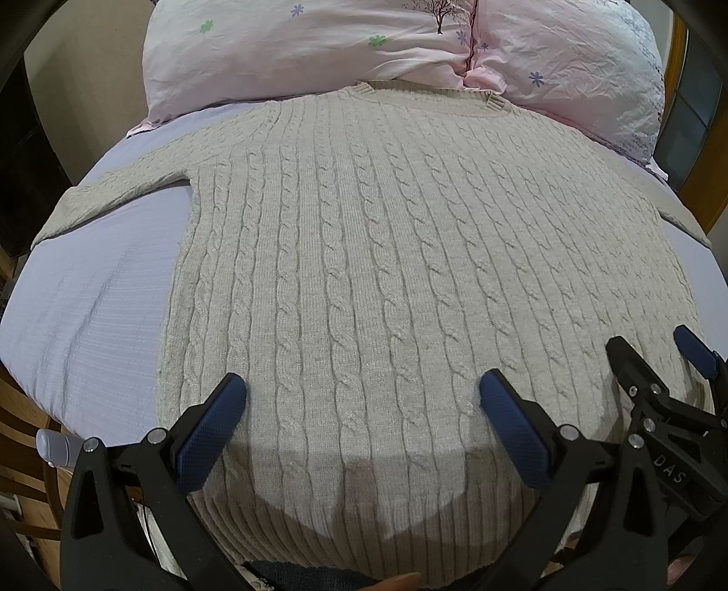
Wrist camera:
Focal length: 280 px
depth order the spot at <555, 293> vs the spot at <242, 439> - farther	The spot at <555, 293>
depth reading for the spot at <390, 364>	111mm
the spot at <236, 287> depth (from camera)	129mm
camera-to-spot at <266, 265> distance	135mm
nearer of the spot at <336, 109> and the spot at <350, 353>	The spot at <350, 353>
